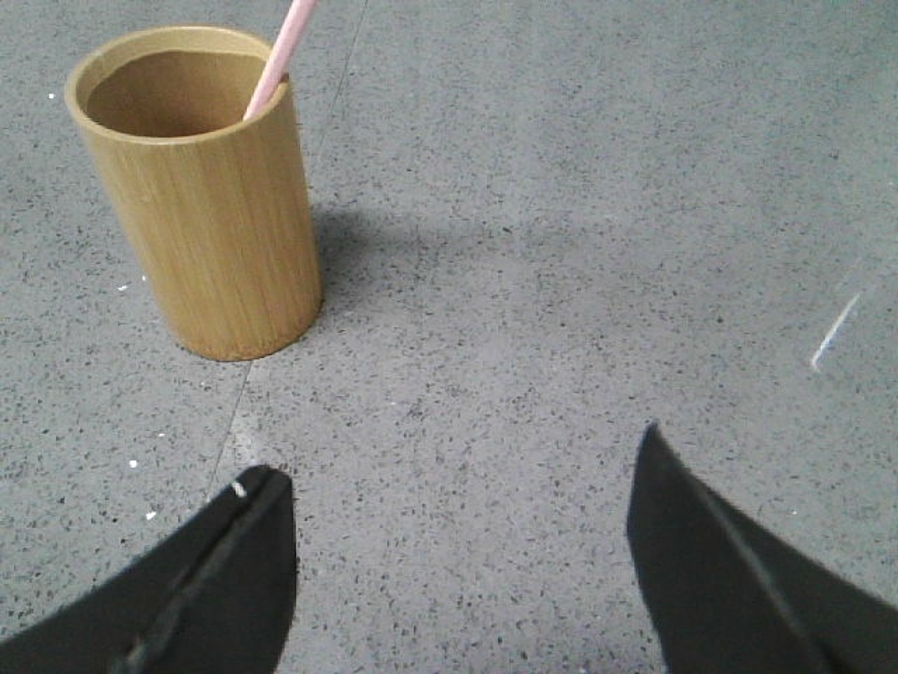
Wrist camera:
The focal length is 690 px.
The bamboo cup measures 3.0 inches across.
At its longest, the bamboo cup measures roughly 5.9 inches.
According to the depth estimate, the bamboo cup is 10.1 inches from the camera.
